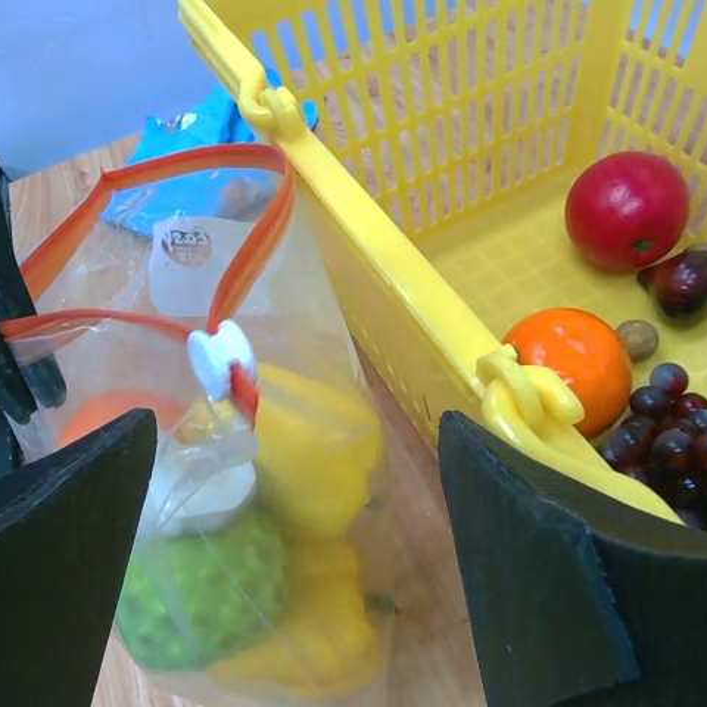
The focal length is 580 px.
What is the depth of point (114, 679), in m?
0.336
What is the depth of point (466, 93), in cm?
40.8
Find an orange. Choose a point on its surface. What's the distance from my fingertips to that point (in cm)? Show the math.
Where the fingertips would meet: at (294, 425), depth ≈ 14.9 cm
Orange: at (567, 339), depth ≈ 33.9 cm
Ahead = object depth − fingertip depth = 33.9 − 14.9 = 19.0 cm
Right of the fingertips ≈ 15.4 cm
Down from the fingertips ≈ -2.6 cm
Straight-line distance = √(ahead² + right² + down²) = √(19.0² + 15.4² + (-2.6)²) = 24.6 cm
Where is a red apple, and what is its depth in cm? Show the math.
Position in the image: (629, 202)
Edge pixels: (627, 152), (627, 271)
Span in the image = 271 − 152 = 119 px
True span ≈ 8.3 cm
Distance = focal length × true span ÷ span in the image = 580 × 8.3 ÷ 119 = 40.5 cm
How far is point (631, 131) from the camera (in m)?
0.431
